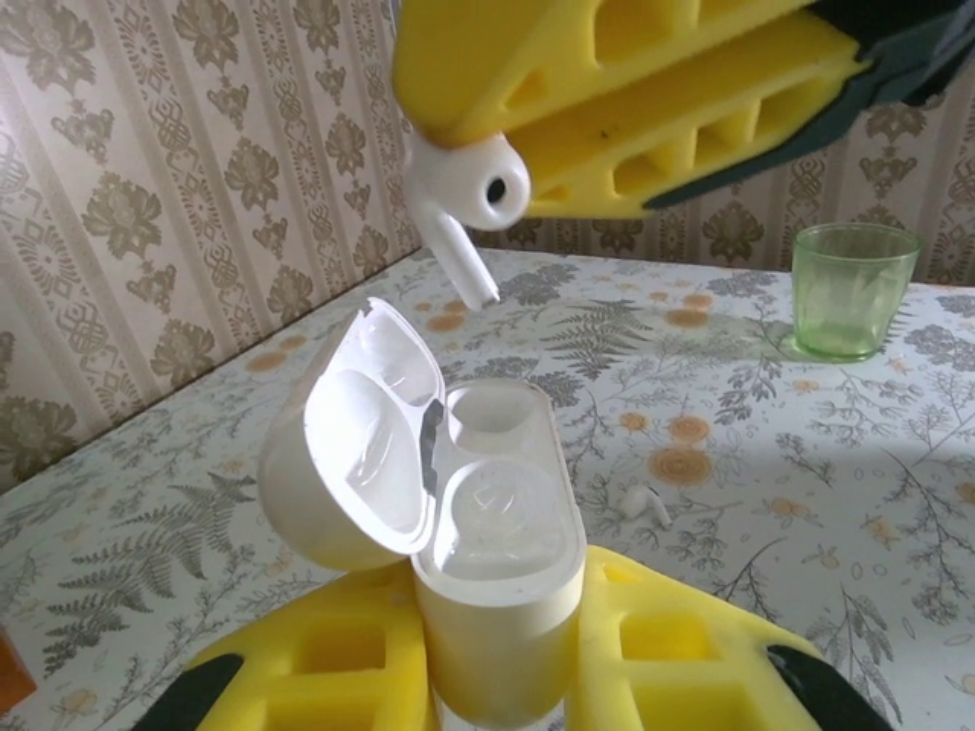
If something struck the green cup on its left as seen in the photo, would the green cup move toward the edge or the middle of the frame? the edge
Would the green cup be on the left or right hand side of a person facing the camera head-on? left
